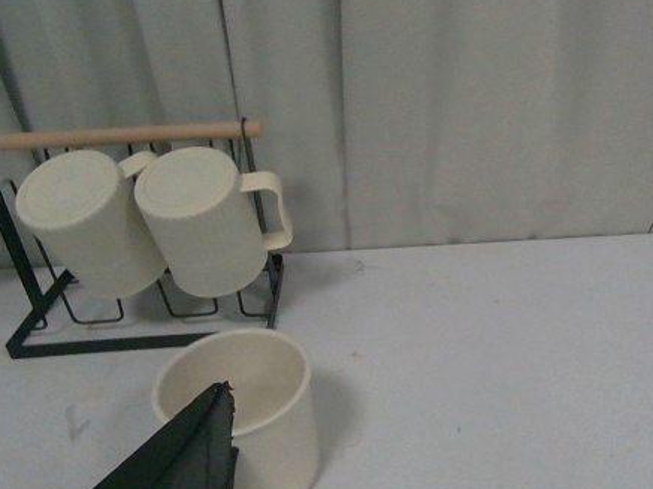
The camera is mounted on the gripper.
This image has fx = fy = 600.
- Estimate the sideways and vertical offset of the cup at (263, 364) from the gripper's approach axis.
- left by 10.2 centimetres, down by 19.6 centimetres
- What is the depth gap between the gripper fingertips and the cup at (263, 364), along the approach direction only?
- ~23.3 centimetres
